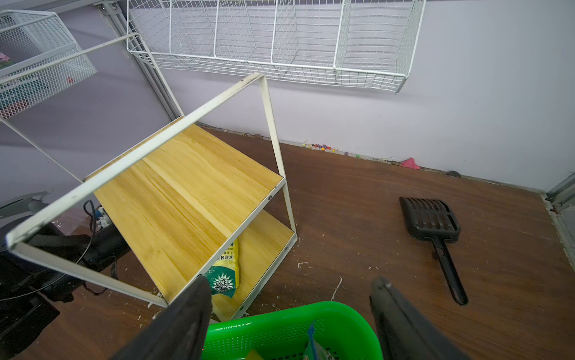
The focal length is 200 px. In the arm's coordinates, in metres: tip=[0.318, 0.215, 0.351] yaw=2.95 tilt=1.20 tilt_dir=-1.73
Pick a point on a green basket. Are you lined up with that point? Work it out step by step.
Green basket: pixel (280, 330)
Where the gripper would land, going straight down: (305, 347)
Error right in the image ≈ -0.037 m
Error up in the image ≈ 0.015 m
Image right, in the arm's axes = (cos(yaw), sin(yaw)) = (cos(2.95), sin(2.95)) = (-0.982, 0.190)
Image up, in the arm's axes = (-sin(yaw), cos(yaw)) = (-0.190, -0.982)
Move = error right · image right + error up · image up = -0.037 · (-0.982, 0.190) + 0.015 · (-0.190, -0.982) = (0.033, -0.022) m
Target = tip + move = (0.318, 0.215) + (0.033, -0.022) = (0.351, 0.193) m
Distance to move = √(0.033² + (-0.022)²) = 0.040 m
Lined up (within 0.02 m)? 0.040 ≥ 0.02, so no
